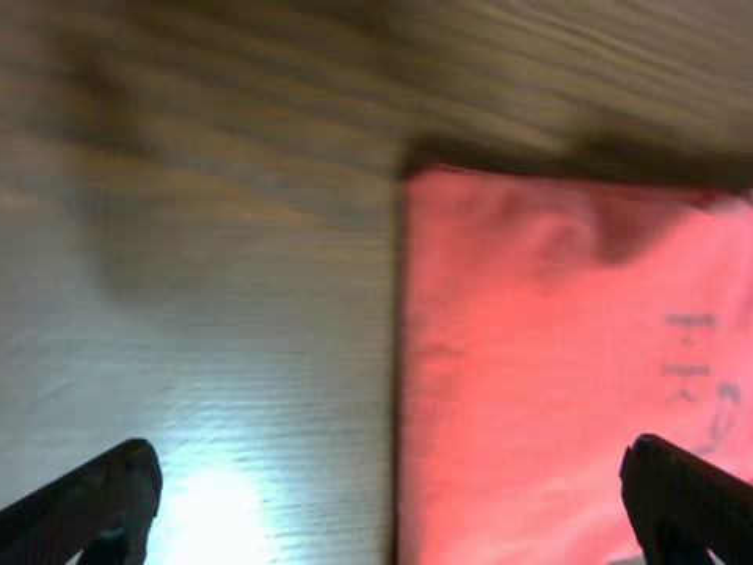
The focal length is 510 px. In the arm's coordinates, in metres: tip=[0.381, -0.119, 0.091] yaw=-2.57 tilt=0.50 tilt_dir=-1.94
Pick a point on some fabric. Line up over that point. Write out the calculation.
Fabric: pixel (628, 313)
Going straight down, the gripper lands at: (278, 333)
Error right in the picture ~ 0.161 m
Error up in the picture ~ -0.003 m
Picture right, in the arm's axes = (cos(yaw), sin(yaw)) = (cos(-2.57), sin(-2.57)) = (-0.841, -0.541)
Picture up, in the arm's axes = (-sin(yaw), cos(yaw)) = (0.541, -0.841)
Move = error right * picture right + error up * picture up = 0.161 * (-0.841, -0.541) + (-0.003) * (0.541, -0.841) = (-0.137, -0.085) m
Target = tip + move = (0.381, -0.119) + (-0.137, -0.085) = (0.244, -0.204) m
Distance to move = sqrt((-0.137)**2 + (-0.085)**2) = 0.161 m
Already lined up (within 0.02 m)? 0.161 >= 0.02, so no
